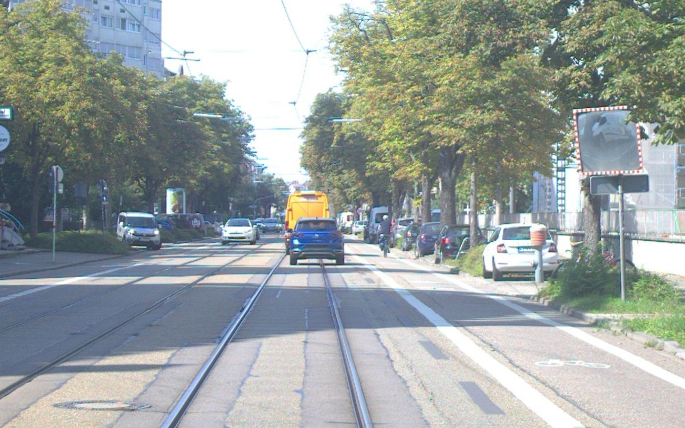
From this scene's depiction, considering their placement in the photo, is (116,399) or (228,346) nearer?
(116,399)

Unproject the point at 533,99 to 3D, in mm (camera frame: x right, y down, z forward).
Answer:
(5428, -3229, 54587)

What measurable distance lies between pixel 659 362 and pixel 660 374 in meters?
1.65

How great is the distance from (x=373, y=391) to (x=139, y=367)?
3.43 metres

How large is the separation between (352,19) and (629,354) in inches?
2005

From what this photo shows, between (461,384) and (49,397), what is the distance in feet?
13.3

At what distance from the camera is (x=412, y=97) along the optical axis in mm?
73792

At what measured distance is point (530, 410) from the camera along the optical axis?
15899 millimetres

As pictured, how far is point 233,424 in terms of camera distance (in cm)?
1442

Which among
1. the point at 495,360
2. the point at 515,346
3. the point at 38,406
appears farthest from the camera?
the point at 515,346

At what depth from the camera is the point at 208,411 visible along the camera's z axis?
15.5 meters

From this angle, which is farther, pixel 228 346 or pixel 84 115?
pixel 84 115

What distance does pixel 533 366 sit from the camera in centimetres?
2069

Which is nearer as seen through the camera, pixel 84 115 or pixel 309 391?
pixel 309 391

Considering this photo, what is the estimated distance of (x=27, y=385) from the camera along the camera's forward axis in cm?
1752

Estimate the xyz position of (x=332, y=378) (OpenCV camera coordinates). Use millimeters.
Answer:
(-92, 1594, 18661)

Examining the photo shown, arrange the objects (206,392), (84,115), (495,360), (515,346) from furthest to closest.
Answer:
(84,115), (515,346), (495,360), (206,392)

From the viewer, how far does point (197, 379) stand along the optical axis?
1836 cm

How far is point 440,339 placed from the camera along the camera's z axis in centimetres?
2489

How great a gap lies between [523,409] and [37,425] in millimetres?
4174

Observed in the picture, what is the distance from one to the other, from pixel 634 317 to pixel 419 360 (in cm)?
966

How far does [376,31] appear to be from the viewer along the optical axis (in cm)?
7243

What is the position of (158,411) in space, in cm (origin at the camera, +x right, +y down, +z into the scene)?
(-147, 157, 1535)
